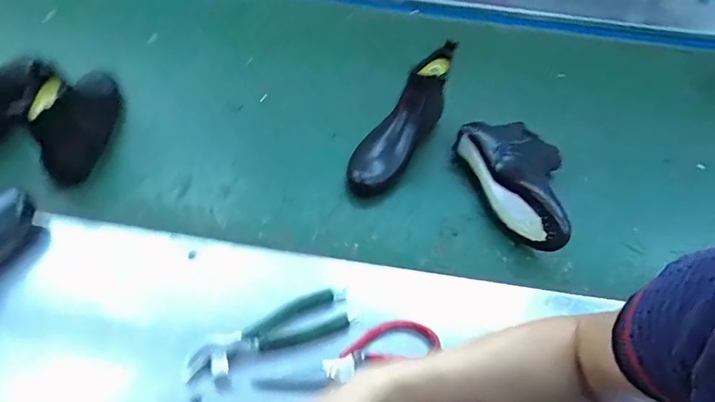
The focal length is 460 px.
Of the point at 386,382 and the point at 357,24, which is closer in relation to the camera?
the point at 386,382

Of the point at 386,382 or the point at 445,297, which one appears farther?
the point at 445,297

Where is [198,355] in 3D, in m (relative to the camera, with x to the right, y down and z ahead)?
(-0.173, 0.168, 0.496)

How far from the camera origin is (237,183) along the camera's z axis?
27.77 inches

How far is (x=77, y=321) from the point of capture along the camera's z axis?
50.6 centimetres

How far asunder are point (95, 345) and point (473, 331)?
44.0 cm

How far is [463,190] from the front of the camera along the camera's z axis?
0.710 m

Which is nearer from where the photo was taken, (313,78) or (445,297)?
(445,297)

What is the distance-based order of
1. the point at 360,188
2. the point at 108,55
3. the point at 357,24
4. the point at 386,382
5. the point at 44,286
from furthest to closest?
the point at 108,55 → the point at 357,24 → the point at 360,188 → the point at 44,286 → the point at 386,382

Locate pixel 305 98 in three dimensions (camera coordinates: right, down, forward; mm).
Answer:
(-120, -236, 1049)

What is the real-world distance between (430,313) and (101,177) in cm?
56.3

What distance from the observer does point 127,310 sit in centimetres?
52.1

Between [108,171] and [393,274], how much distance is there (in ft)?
1.672

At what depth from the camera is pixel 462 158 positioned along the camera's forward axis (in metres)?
0.736

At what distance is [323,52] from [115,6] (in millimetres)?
682

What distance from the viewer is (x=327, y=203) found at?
2.251ft

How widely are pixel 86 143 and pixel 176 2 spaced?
2.185ft

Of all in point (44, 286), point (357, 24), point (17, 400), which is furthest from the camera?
point (357, 24)

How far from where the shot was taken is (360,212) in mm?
678

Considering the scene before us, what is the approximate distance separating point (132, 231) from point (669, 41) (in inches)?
46.50

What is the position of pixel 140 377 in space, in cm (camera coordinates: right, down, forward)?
(-23.0, 18.7, 48.3)

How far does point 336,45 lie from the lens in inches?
40.64

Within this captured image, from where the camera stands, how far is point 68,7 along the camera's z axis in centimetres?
130.3
